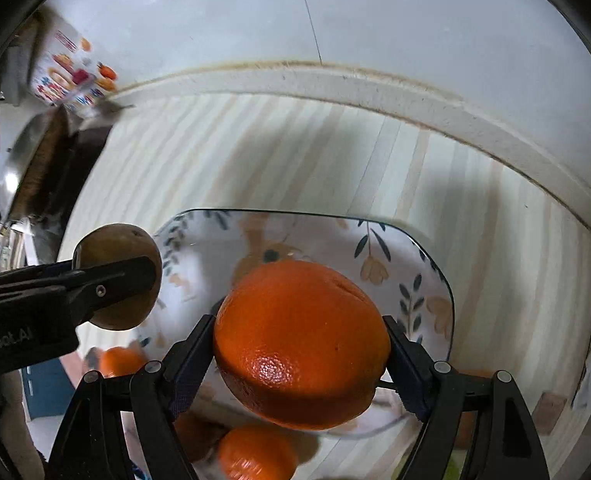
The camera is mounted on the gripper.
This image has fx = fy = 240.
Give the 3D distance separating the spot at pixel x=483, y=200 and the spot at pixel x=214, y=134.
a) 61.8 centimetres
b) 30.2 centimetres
b
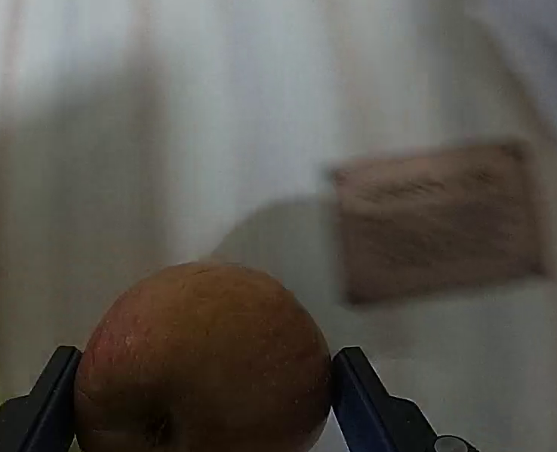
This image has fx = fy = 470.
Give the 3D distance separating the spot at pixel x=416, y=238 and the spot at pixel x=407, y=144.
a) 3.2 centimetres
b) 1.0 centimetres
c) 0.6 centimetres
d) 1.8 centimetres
a
